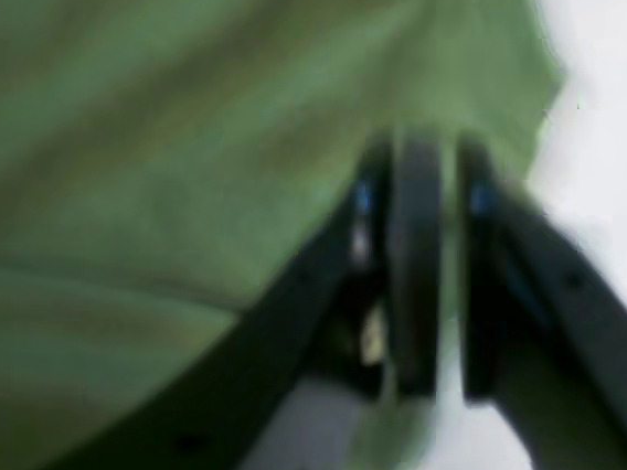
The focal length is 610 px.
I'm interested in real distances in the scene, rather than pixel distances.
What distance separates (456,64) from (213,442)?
0.16 meters

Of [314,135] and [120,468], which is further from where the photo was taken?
[314,135]

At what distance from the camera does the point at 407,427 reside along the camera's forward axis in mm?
218

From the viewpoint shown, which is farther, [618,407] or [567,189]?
[567,189]

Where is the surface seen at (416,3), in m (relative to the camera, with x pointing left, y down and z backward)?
(-0.033, -0.074, -0.191)

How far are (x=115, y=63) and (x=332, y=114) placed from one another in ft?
0.23

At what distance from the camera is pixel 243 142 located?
7.90 inches

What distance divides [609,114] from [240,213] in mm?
125

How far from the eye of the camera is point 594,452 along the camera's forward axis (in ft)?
0.20

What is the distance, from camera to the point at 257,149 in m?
0.20

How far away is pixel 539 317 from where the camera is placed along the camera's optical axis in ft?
0.23

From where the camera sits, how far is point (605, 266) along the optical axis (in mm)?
190

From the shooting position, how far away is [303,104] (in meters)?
0.19

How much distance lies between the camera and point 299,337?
2.86 inches

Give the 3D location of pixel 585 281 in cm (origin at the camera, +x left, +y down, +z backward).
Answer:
(-3.5, 0.6, -7.3)

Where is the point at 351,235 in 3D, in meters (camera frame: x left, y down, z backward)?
(-0.006, 0.000, -0.089)

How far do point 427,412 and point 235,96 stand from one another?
127mm

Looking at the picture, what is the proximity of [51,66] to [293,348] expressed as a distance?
168mm

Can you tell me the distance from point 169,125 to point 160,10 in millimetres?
37

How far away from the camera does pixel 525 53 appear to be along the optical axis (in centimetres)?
18.6
